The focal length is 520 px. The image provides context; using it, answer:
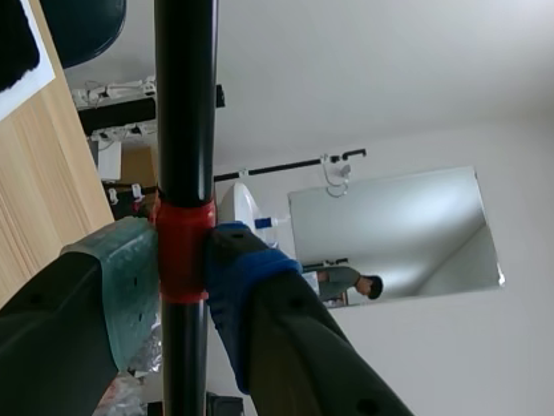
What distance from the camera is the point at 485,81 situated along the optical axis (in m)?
2.340

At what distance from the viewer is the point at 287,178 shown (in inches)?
109.98

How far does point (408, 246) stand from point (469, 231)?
1.018 feet

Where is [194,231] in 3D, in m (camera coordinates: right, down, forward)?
(-0.019, 0.005, 0.116)

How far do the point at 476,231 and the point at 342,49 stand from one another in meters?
1.270

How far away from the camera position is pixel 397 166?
274.6 centimetres

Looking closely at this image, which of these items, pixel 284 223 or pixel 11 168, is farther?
pixel 284 223

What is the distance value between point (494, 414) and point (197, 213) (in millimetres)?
2792

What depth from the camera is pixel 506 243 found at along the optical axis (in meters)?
2.655

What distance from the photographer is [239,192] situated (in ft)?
7.453

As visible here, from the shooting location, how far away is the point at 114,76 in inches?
77.07

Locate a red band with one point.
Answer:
[185,247]

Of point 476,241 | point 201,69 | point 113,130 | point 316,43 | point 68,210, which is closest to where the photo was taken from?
point 201,69

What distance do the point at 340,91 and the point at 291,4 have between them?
61.3cm

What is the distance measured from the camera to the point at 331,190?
277.0 cm

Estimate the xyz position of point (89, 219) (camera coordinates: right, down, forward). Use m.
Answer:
(-0.225, 0.014, 0.607)

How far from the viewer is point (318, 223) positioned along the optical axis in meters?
2.767

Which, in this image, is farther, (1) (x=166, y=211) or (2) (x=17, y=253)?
(2) (x=17, y=253)
